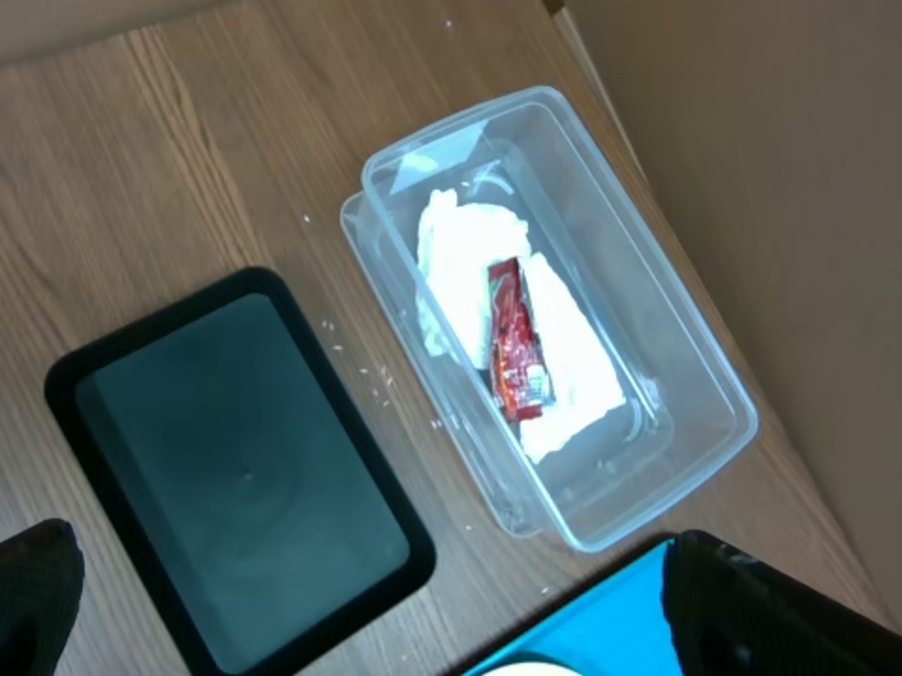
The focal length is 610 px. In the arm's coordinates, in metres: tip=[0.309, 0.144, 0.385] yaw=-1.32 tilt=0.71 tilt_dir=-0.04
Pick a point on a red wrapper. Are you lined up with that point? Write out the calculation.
Red wrapper: pixel (521, 387)
Spot straight below the gripper: (251, 490)
Gap right in the picture ≈ 0.210 m
Gap up in the picture ≈ 0.083 m
Picture right, in the arm's axes = (cos(yaw), sin(yaw)) = (cos(-1.32), sin(-1.32)) = (0.248, -0.969)
Picture up, in the arm's axes = (-sin(yaw), cos(yaw)) = (0.969, 0.248)
Move = gap right × picture right + gap up × picture up = 0.210 × (0.248, -0.969) + 0.083 × (0.969, 0.248) = (0.133, -0.183) m
Target = tip + move = (0.309, 0.144) + (0.133, -0.183) = (0.442, -0.039) m
Length of the move = √(0.133² + (-0.183)²) = 0.226 m
Lined up (within 0.02 m)? 0.226 ≥ 0.02, so no
